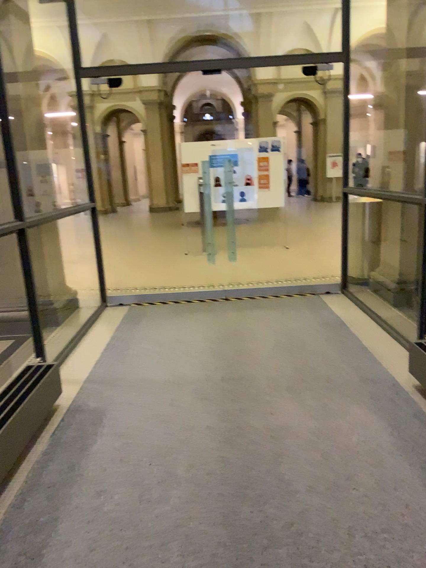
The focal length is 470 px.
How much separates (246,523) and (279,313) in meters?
2.80

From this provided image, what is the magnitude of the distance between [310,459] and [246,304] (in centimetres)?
267

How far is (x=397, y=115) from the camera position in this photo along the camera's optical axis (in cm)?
448

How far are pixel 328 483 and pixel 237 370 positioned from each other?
1342mm

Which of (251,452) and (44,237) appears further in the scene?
(44,237)

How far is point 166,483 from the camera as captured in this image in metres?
2.17

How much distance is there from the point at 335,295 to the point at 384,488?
9.73ft

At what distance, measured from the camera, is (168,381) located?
3256 millimetres

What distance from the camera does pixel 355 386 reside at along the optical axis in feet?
9.90

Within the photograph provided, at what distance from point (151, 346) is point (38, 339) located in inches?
35.2

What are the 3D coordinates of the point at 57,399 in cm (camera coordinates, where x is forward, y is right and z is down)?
(303, -99, 78)

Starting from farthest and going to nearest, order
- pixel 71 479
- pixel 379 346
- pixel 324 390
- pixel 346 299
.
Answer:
pixel 346 299 → pixel 379 346 → pixel 324 390 → pixel 71 479

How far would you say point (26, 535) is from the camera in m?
1.89

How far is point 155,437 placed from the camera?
256 centimetres

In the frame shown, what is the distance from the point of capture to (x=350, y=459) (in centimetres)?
227

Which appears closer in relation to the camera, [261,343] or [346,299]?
[261,343]

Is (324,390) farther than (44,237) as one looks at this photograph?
No

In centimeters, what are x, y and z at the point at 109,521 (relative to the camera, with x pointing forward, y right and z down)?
(195, -43, 101)

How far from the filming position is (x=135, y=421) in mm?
2730

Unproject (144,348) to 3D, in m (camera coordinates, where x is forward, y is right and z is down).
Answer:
(3.89, -0.56, 0.58)

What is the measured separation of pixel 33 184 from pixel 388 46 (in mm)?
3605

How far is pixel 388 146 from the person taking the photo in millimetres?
4594

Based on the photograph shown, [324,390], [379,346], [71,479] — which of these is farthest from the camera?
[379,346]
